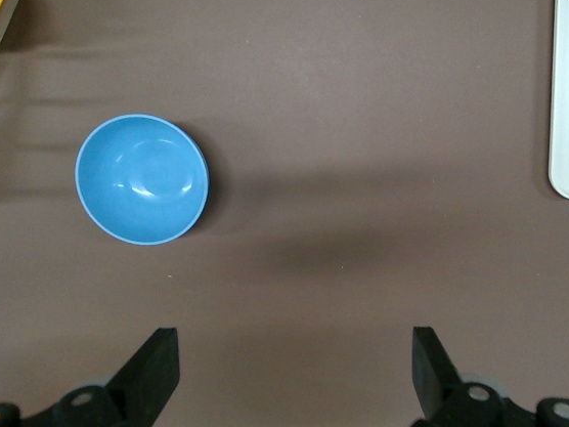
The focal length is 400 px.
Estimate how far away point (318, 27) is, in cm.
42.2
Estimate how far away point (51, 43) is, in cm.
42.4
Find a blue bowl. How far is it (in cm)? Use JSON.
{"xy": [141, 173], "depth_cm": 43.2}
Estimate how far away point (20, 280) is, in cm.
47.0
